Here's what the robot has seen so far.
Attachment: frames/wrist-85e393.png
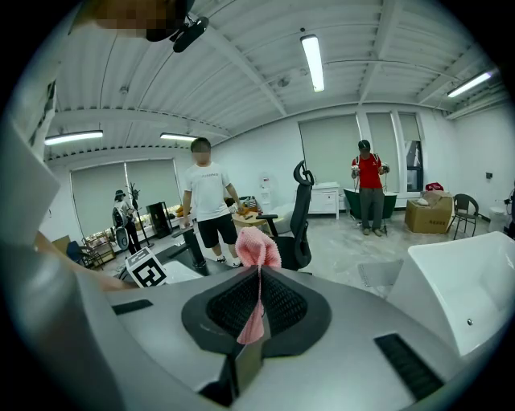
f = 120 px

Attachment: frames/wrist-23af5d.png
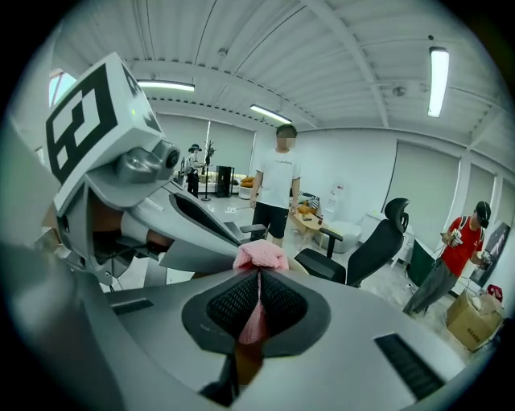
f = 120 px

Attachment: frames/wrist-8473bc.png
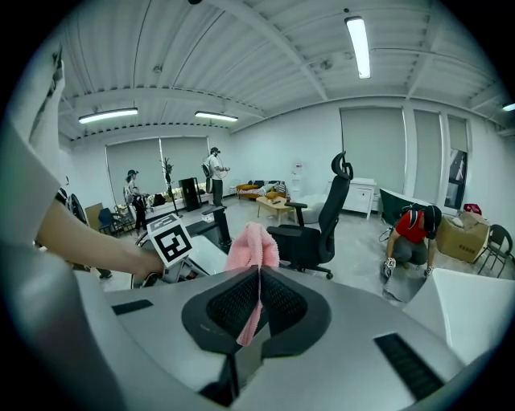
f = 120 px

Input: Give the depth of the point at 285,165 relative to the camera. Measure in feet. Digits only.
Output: 11.4
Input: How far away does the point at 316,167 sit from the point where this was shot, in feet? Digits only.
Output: 9.7
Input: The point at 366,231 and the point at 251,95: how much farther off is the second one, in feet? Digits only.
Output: 1.8
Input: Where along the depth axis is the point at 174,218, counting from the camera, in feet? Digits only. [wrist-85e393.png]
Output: 11.9
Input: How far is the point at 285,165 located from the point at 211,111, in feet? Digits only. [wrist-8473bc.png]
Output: 8.7
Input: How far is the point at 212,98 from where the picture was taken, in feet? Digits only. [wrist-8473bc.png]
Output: 6.8
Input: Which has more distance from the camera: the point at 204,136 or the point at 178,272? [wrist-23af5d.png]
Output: point at 204,136
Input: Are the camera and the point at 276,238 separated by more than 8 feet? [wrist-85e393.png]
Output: no
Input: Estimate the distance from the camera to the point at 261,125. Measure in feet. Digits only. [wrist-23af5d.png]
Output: 13.0
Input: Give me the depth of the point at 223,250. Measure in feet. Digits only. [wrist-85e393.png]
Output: 6.9
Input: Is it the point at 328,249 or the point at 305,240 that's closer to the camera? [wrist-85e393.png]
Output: point at 305,240
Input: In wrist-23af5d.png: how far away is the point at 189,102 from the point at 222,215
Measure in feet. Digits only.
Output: 11.4
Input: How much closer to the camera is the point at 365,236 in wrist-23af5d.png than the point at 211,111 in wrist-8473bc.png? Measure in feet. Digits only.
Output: 2.5
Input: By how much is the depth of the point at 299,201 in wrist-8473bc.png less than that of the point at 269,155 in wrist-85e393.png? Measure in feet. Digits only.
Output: 2.7
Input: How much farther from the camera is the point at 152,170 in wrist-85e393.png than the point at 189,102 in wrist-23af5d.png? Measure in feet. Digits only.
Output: 1.5
